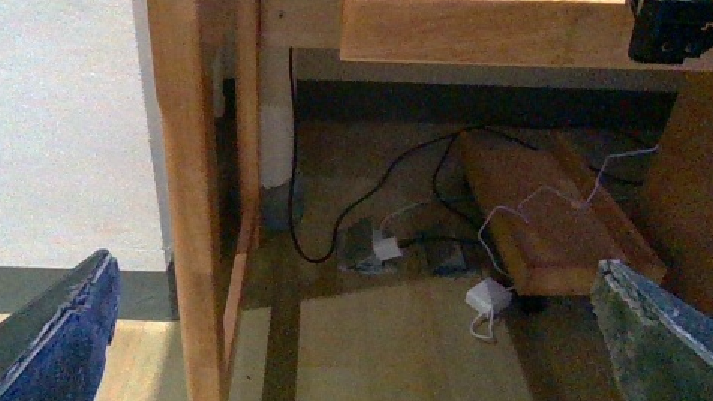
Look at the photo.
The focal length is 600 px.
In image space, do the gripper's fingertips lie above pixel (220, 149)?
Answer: No.
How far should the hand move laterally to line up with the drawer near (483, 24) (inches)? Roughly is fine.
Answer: About 4 inches to the right.
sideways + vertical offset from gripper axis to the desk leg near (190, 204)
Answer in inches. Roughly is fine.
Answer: Go 4 inches to the left and 9 inches down.
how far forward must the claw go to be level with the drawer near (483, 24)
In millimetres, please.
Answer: Still 268 millimetres.
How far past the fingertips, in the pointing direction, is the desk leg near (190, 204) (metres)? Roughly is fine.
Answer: 0.34 metres from the fingertips.
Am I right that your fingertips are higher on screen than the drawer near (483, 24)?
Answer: No.
